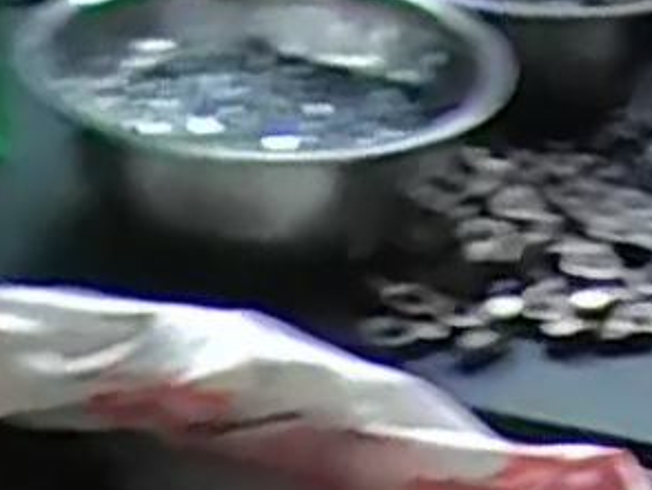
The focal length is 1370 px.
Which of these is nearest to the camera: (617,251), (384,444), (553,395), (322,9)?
(384,444)

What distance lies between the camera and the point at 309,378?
41.9cm

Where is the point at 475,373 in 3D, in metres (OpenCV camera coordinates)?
(0.055, 0.047, 0.499)

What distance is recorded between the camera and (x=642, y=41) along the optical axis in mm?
748

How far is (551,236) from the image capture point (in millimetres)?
557

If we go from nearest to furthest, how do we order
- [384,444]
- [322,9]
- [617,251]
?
1. [384,444]
2. [617,251]
3. [322,9]

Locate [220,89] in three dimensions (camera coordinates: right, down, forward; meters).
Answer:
(-0.048, -0.071, 0.635)

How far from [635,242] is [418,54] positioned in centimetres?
13.6

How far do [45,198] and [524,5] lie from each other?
0.329 meters

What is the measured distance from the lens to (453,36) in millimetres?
610

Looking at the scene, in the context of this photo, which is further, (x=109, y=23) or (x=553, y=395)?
(x=109, y=23)

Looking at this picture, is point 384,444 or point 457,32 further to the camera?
point 457,32

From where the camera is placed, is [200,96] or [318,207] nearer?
[318,207]

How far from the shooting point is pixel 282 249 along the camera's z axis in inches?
20.13

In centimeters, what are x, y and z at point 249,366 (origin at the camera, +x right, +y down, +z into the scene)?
(-2.3, 3.7, 41.2)

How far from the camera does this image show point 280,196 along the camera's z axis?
1.625 ft

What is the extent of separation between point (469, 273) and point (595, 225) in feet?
0.245

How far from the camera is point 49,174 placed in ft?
1.865

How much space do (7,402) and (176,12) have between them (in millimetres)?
239

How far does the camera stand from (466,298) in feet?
1.734

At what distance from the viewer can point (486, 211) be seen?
0.565 m

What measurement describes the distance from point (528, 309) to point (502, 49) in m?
0.130

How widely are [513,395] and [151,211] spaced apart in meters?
0.155
